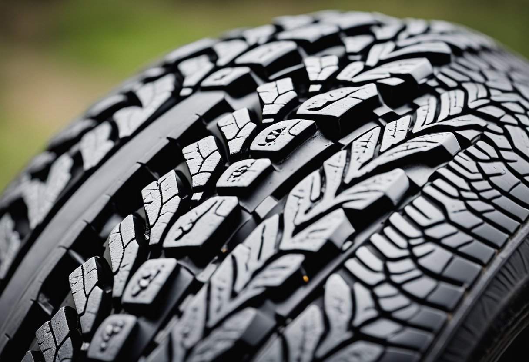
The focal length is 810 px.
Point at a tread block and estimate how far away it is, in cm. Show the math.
Position in the image: (418, 150)
Opposite edges: (346, 178), (457, 141)
Span in pixels = √((457 - 346)² + (178 - 141)²) = 117 px
Physical span ≈ 4.9 cm
Depth = focal length × physical span / span in pixels = 810 × 4.9 / 117 = 33.9 cm
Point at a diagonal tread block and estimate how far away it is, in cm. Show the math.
Position in the image: (125, 252)
Opposite edges: (117, 297), (132, 215)
Span in pixels = √((132 - 117)² + (297 - 215)²) = 83 px
Physical span ≈ 3.6 cm
Depth = focal length × physical span / span in pixels = 810 × 3.6 / 83 = 35.1 cm
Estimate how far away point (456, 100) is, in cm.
37.0
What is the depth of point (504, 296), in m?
0.318
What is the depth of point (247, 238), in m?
0.328
